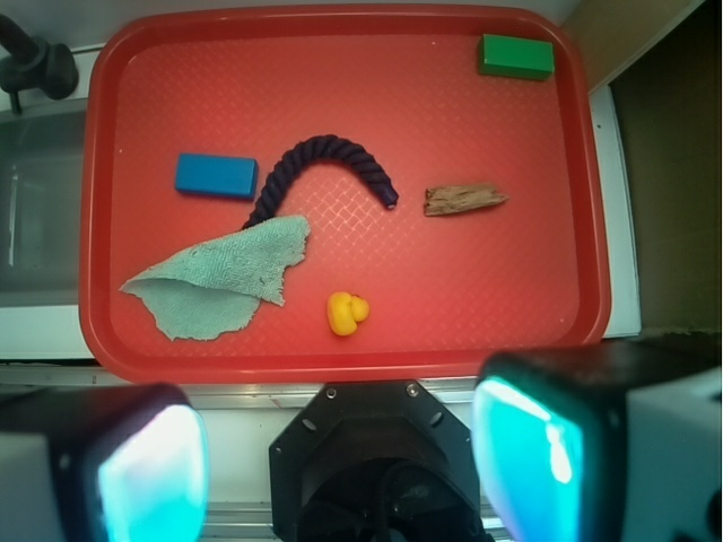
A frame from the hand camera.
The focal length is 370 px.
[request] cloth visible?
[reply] yes
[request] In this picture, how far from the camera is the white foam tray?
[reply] I don't see a white foam tray.
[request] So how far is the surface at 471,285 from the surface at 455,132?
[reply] approx. 13.1 centimetres
